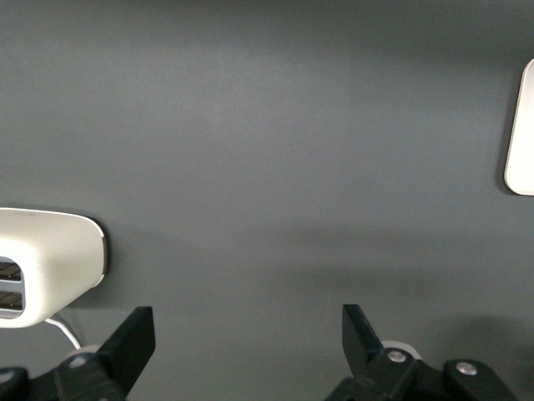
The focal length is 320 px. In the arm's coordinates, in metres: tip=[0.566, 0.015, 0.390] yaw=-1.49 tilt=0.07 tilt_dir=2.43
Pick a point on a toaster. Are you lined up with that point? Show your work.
Toaster: pixel (50, 263)
Going straight down, the gripper lands at: (275, 208)
Gap right in the picture ≈ -0.303 m
Gap up in the picture ≈ -0.049 m
Picture right, in the arm's axes = (cos(yaw), sin(yaw)) = (cos(-1.49), sin(-1.49)) = (0.081, -0.997)
Picture up, in the arm's axes = (-sin(yaw), cos(yaw)) = (0.997, 0.081)
Move = gap right × picture right + gap up × picture up = -0.303 × (0.081, -0.997) + (-0.049) × (0.997, 0.081) = (-0.073, 0.298) m
New position = tip + move = (0.566, 0.015) + (-0.073, 0.298) = (0.493, 0.313) m
Distance to move = √((-0.073)² + 0.298²) = 0.307 m
Lined up (within 0.02 m)? 0.307 ≥ 0.02, so no
